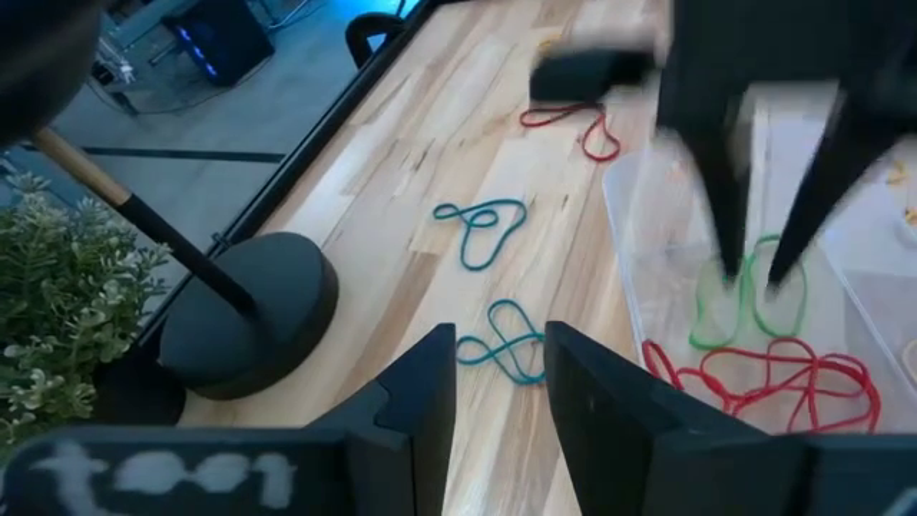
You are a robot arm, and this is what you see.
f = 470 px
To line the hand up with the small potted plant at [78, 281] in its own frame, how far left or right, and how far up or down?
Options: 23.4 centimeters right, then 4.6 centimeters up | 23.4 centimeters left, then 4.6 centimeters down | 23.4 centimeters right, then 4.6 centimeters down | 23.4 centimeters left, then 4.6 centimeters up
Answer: 23.4 centimeters left, then 4.6 centimeters down
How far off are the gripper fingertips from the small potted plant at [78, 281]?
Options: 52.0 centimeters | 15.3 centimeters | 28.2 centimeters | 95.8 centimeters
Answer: 28.2 centimeters
